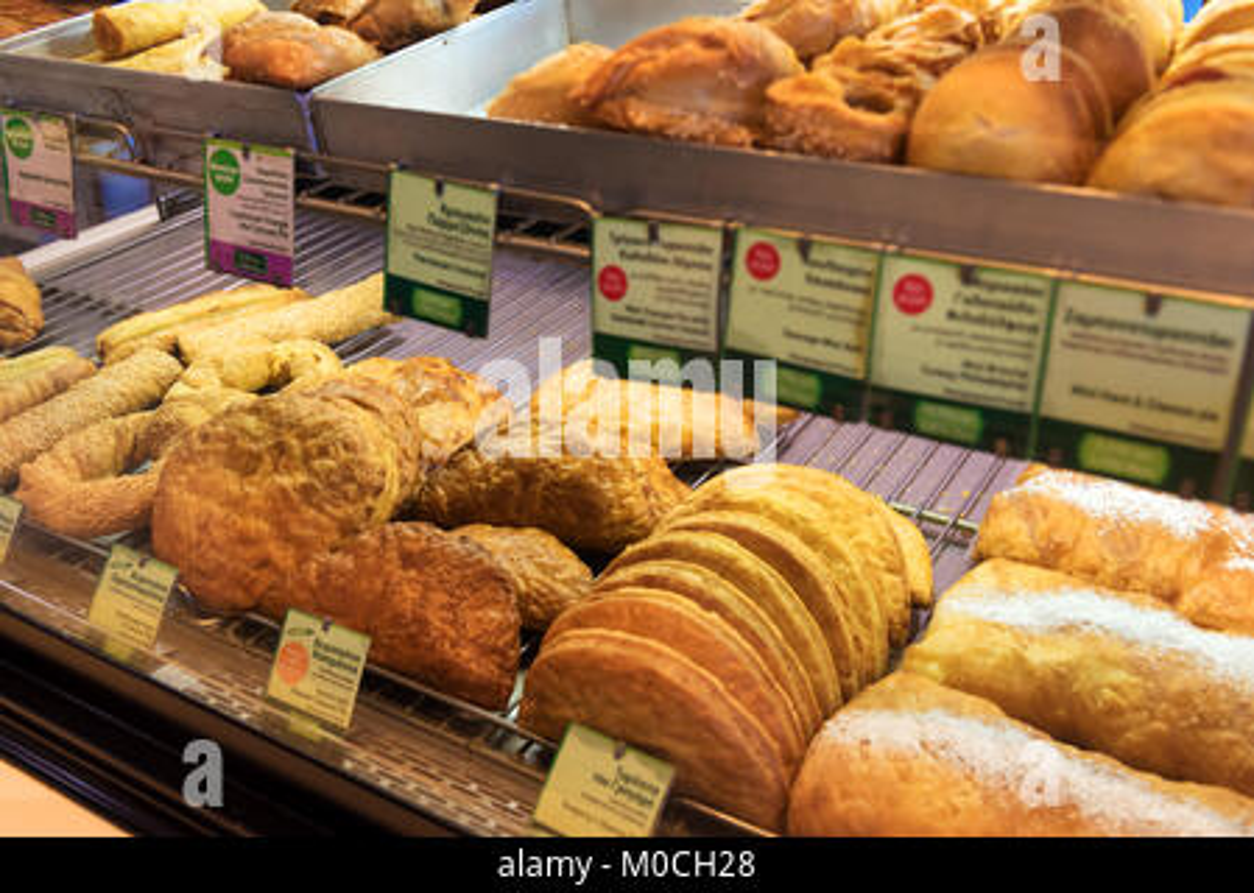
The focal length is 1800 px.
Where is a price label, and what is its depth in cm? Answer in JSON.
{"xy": [1140, 383], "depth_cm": 92.4}
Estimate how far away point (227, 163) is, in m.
1.249
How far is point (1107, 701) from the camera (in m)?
1.096
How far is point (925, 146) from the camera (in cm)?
97.0
